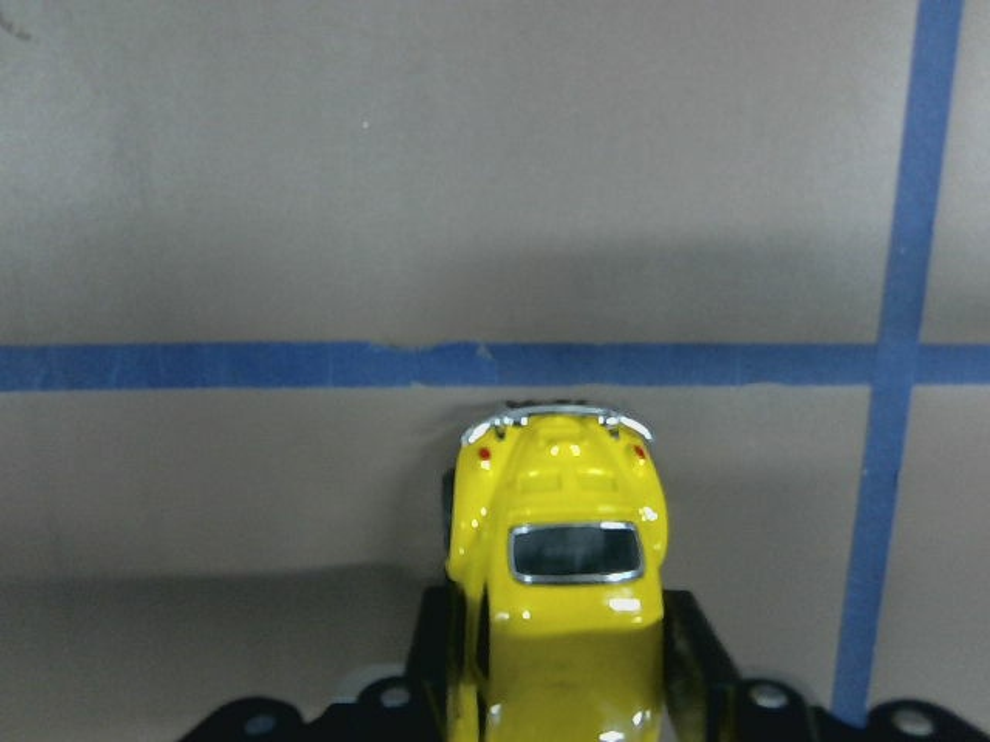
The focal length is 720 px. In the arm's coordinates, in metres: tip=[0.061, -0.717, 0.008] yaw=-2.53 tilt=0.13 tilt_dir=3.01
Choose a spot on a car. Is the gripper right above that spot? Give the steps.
Car: at (554, 506)
Spot straight below the gripper: (544, 596)
Gap right in the image: about -0.002 m
Gap up in the image: about 0.037 m
Image right, in the arm's axes = (cos(yaw), sin(yaw)) = (cos(-2.53), sin(-2.53)) = (-0.819, -0.574)
Image up, in the arm's axes = (-sin(yaw), cos(yaw)) = (0.574, -0.819)
Move = gap right * image right + gap up * image up = -0.002 * (-0.819, -0.574) + 0.037 * (0.574, -0.819) = (0.023, -0.029) m
Goal = tip + move = (0.061, -0.717) + (0.023, -0.029) = (0.084, -0.746) m
Distance to move = sqrt(0.023^2 + (-0.029)^2) = 0.037 m
Lined up (within 0.02 m)? 0.037 >= 0.02, so no
